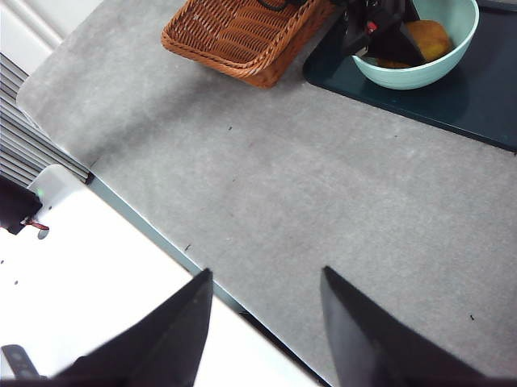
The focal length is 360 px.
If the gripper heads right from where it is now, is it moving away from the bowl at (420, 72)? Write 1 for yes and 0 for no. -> 0
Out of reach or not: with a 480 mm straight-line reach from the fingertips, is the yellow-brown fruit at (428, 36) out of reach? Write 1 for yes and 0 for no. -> 0
